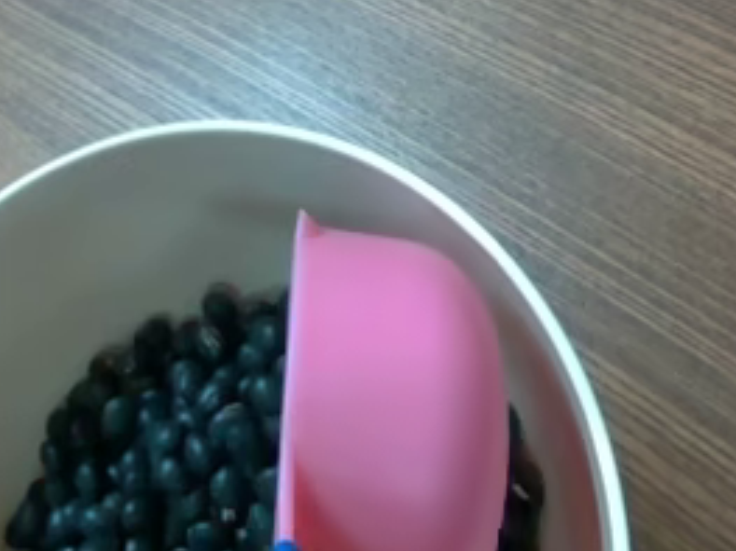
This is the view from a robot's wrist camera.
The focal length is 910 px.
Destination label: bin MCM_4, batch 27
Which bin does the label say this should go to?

The label says it should go to bin MCM_4.

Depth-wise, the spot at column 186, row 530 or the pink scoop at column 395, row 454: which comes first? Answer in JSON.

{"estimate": "pink scoop at column 395, row 454"}

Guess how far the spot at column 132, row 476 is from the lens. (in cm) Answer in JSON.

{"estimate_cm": 21.1}

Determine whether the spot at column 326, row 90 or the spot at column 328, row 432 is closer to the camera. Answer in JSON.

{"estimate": "spot at column 328, row 432"}

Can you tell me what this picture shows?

A pink plastic scoop rests in a round white container partly filled with small, dark, bean-like pieces, on a wood-grain surface.

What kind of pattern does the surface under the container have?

It has a brown wood-grain pattern with fine parallel streaks.

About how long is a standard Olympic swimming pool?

About 50 metres.

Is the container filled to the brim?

No, it isn't.

